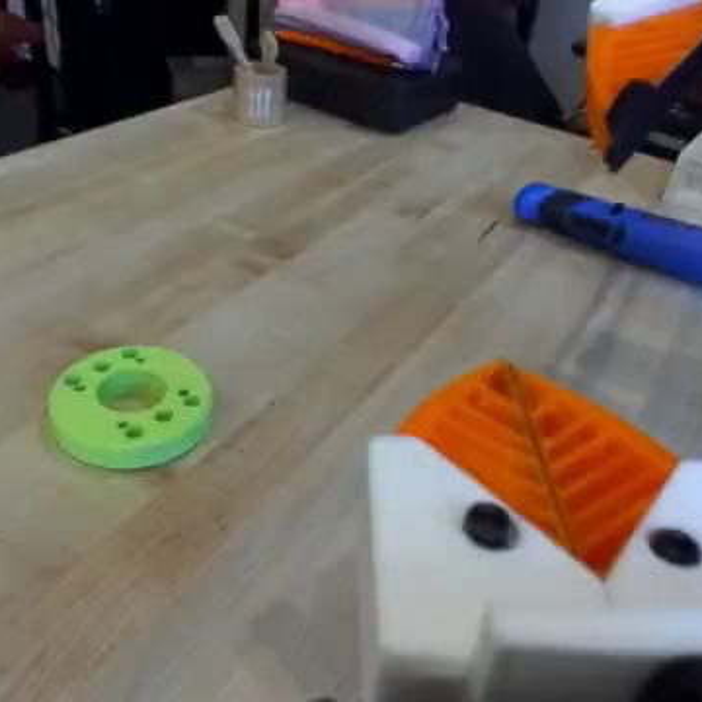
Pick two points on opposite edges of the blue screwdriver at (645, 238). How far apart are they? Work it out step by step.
True span: about 4.5 cm
Endpoints: (637, 265), (654, 215)
Span in the image = sqrt((654 - 637)^2 + (265 - 215)^2) = 53 px
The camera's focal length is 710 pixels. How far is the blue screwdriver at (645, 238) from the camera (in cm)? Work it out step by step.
Distance = focal length * true span / span in the image = 710 * 4.5 / 53 = 60.3 cm
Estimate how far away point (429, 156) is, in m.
0.790
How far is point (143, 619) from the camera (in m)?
0.306
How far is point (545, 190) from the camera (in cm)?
65.6
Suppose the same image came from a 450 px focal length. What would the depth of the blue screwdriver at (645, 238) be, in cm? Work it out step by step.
Distance = focal length * true span / span in the image = 450 * 4.5 / 53 = 38.2 cm
